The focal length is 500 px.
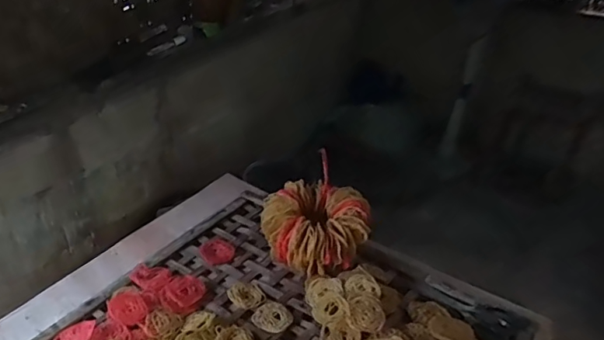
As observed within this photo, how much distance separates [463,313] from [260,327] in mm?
340

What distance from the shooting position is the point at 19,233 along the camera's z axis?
4.264 feet

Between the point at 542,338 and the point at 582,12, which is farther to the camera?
the point at 582,12

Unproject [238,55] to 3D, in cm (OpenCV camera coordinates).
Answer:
(-27.0, -47.7, 209.3)

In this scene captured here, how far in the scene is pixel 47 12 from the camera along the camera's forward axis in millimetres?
1265

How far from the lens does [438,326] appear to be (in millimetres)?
804

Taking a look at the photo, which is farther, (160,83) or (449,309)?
(160,83)

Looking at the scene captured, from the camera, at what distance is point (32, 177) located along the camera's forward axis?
51.37 inches

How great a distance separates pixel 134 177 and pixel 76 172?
9.60 inches

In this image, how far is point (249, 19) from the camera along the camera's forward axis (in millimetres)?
1999

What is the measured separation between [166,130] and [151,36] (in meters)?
0.32

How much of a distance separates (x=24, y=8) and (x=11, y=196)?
492mm

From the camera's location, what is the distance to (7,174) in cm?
124.1

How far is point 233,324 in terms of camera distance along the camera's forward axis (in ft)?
2.69

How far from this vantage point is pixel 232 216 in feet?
3.53

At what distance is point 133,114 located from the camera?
158.5cm

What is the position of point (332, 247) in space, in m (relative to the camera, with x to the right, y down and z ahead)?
(0.050, 0.133, 0.864)

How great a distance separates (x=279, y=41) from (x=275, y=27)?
6.6 centimetres

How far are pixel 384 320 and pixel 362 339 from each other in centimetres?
5.2

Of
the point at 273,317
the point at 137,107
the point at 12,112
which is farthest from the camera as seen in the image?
the point at 137,107

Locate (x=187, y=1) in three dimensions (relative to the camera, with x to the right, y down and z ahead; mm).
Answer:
(-387, -566, 1678)

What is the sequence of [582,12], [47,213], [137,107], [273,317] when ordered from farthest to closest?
1. [582,12]
2. [137,107]
3. [47,213]
4. [273,317]
